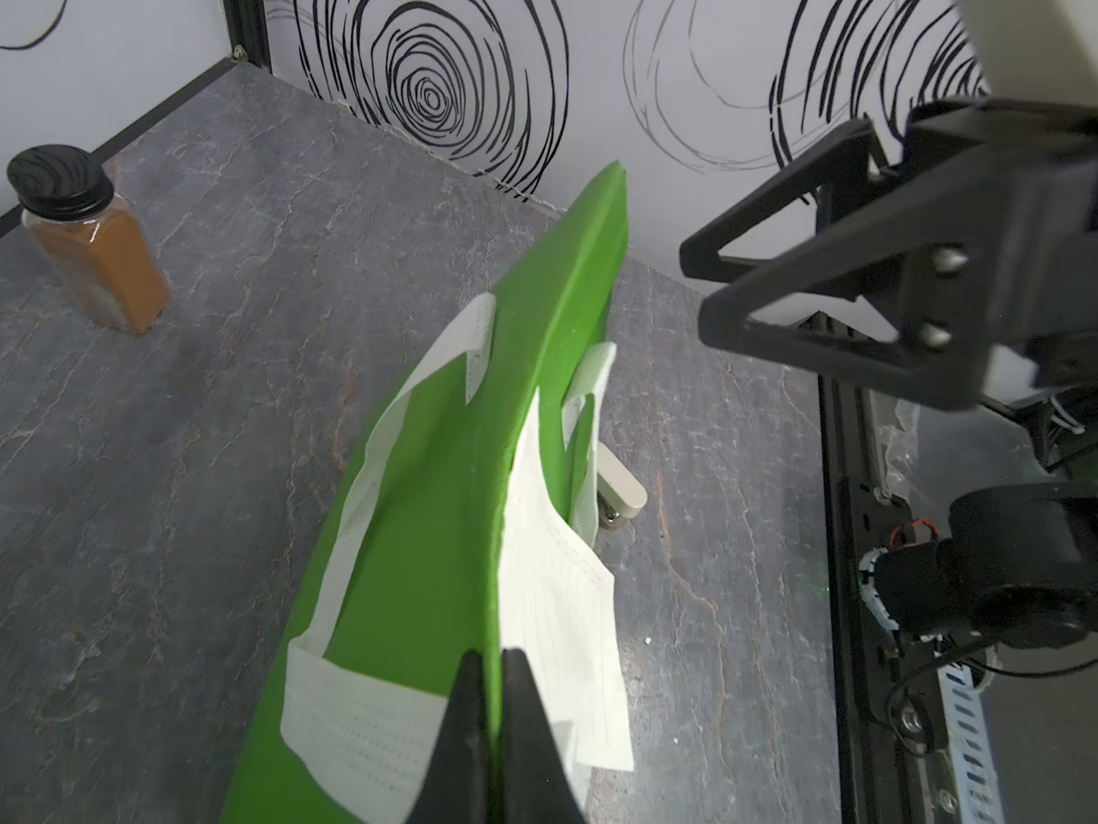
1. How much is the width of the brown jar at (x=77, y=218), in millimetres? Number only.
55
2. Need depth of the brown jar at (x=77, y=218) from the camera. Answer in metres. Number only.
0.257
